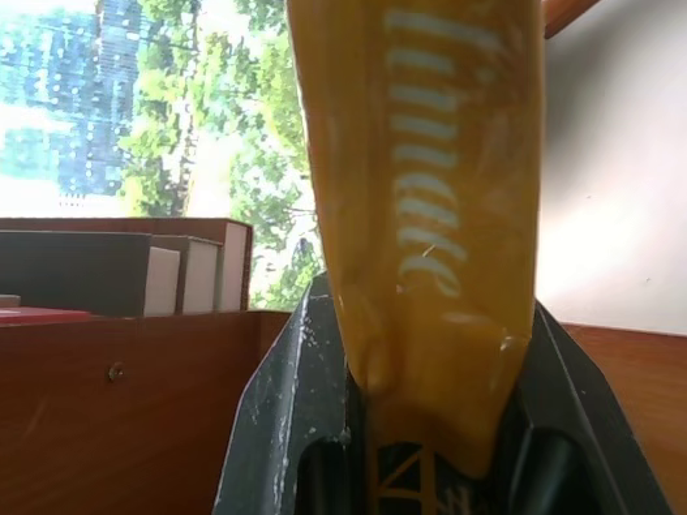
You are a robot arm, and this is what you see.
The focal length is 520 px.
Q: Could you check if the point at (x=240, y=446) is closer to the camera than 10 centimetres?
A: yep
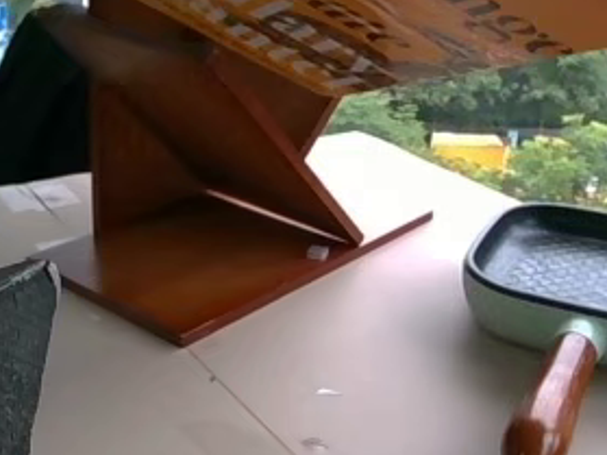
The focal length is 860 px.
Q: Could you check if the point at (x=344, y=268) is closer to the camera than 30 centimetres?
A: nope
